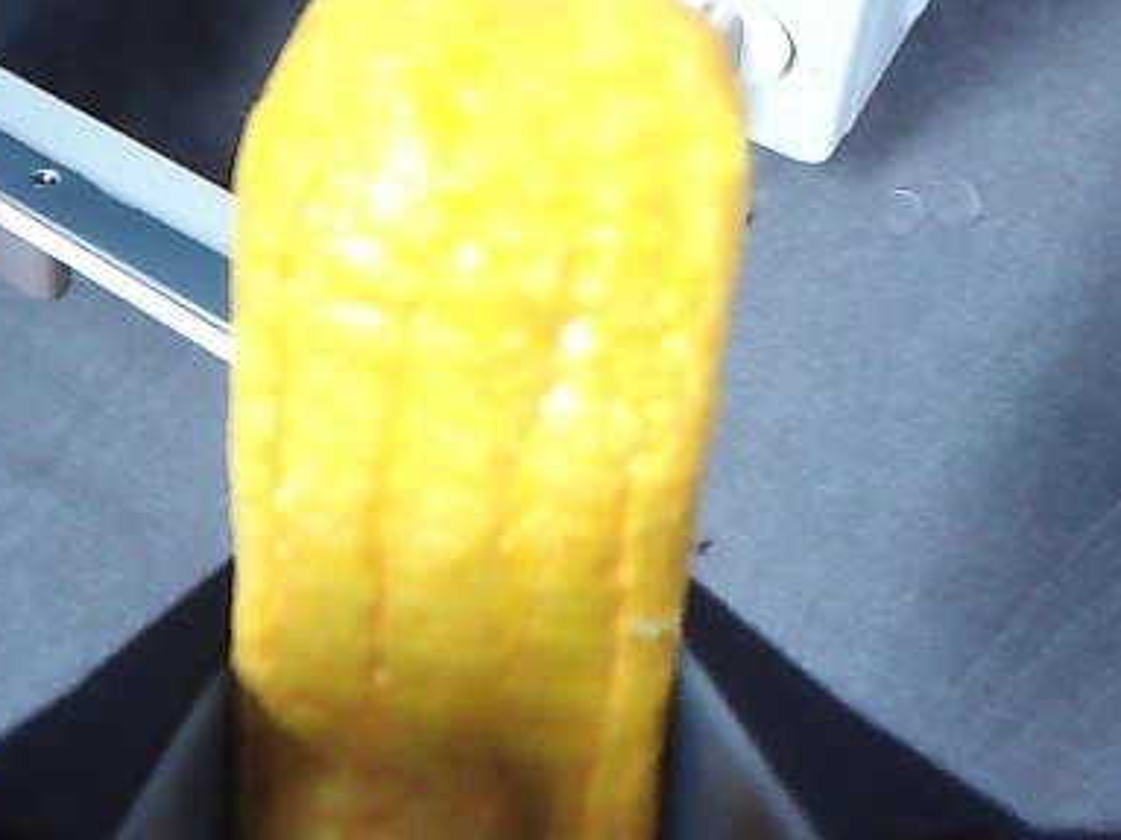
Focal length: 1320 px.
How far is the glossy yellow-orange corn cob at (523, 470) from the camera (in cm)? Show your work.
Actual size ≈ 3.3 cm
Opposite edges: (228, 465), (699, 474)
Size in the image = √((699 - 228)² + (474 - 465)²) = 471 px
Depth = focal length · actual size / size in the image = 1320 · 3.3 / 471 = 9.2 cm
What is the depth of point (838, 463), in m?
0.374
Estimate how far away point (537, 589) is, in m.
0.092
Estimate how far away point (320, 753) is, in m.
0.097
